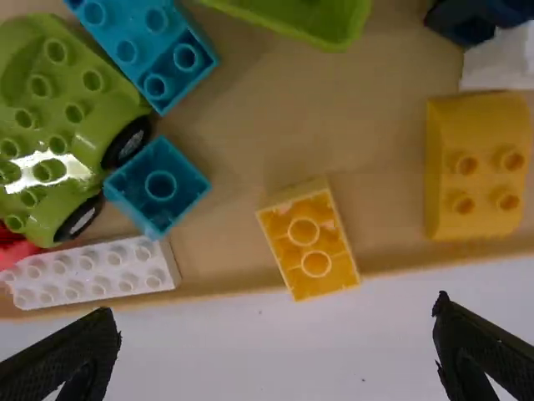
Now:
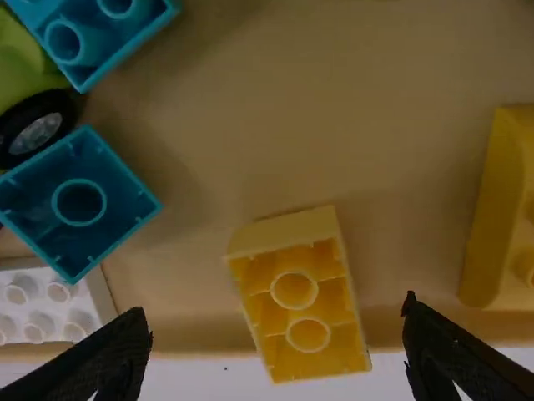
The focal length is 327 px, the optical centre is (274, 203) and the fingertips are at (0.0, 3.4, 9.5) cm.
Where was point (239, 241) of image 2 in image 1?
[265, 202]
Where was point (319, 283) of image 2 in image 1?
[320, 226]
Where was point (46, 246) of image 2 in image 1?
[144, 212]
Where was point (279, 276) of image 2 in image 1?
[293, 222]
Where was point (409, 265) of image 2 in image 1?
[384, 211]
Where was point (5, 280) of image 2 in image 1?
[105, 249]
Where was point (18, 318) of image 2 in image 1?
[114, 277]
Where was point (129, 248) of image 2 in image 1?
[187, 220]
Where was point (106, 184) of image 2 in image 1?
[175, 173]
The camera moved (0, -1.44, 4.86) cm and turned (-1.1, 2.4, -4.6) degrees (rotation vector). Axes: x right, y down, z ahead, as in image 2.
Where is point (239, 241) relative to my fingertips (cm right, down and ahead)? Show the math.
Same point in image 1: (265, 202)
Lens distortion: small
With the camera's turn undone = (265, 202) rotated by (1.1, -2.4, 4.6) degrees = (252, 194)
Shift in y = 194 - 241 = -47 px
Pixels from centre = 194 - 203 = -9 px
Depth = (focal length * move down - pixels from centre * move ahead) / shift = (327 * (-1.44) - (-9) * 4.86) / (-47) = (-470.88 - (-43.74)) / (-47) = -427.14 / (-47) = 9.1 cm
Right of the camera = (x - centre x) * depth / focal length = (239 - 274) * 9.1 / 327 = -1.0 cm
Down from the camera = (y - centre y) * depth / focal length = (241 - 203) * 9.1 / 327 = 1.1 cm
From the fingertips = (right, down, depth) - fingertips = (-1.0, 1.1, 9.1) - (0.0, 3.4, 9.5) = (-1.0, -2.3, -0.4) cm
Between the fingers? no
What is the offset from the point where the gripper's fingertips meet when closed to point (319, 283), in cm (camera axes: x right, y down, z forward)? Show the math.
Same point in image 1: (320, 226)
Lens distortion: small
With the camera's turn undone = (320, 226) rotated by (1.1, -2.4, 4.6) degrees = (304, 223)
Shift in y = 223 - 283 = -60 px
Pixels from centre = 223 - 203 = 20 px
Depth = (focal length * move down - pixels from centre * move ahead) / shift = (327 * (-1.44) - 20 * 4.86) / (-60) = (-470.88 - 97.2) / (-60) = -568.08 / (-60) = 9.5 cm
Right of the camera = (x - centre x) * depth / focal length = (319 - 274) * 9.5 / 327 = 1.3 cm
Down from the camera = (y - centre y) * depth / focal length = (283 - 203) * 9.5 / 327 = 2.3 cm
From the fingertips = (right, down, depth) - fingertips = (1.3, 2.3, 9.5) - (0.0, 3.4, 9.5) = (1.3, -1.1, 0.0) cm
Between the fingers? maybe
